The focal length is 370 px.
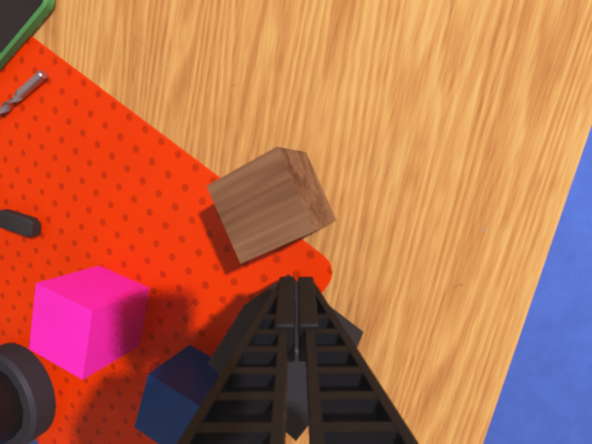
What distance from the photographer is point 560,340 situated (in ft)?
3.20

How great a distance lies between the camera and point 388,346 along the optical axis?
8.50 inches

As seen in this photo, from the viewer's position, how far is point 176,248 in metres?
0.26

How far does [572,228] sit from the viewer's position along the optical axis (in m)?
0.94

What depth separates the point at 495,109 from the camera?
18.3 cm

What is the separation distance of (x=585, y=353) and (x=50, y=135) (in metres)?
1.23

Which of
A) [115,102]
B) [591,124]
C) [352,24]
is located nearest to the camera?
[591,124]

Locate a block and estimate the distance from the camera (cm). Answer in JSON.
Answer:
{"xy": [175, 395], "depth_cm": 22.1}

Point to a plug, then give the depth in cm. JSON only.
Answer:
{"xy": [19, 223], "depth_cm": 29.6}

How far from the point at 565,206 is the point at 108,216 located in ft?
3.47

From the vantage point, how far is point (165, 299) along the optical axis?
267 mm

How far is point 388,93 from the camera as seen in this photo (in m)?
0.20

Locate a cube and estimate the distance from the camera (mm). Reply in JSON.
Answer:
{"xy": [270, 202], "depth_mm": 181}

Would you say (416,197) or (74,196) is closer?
(416,197)

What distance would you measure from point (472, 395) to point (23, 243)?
35.5cm

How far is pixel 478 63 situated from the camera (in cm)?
18.3

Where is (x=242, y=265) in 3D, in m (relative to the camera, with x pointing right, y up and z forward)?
(-0.035, -0.028, 0.242)

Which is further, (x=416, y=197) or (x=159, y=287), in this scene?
(x=159, y=287)

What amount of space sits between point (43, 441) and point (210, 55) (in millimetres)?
368

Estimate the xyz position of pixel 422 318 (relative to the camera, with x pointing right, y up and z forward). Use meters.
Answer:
(0.071, -0.054, 0.207)
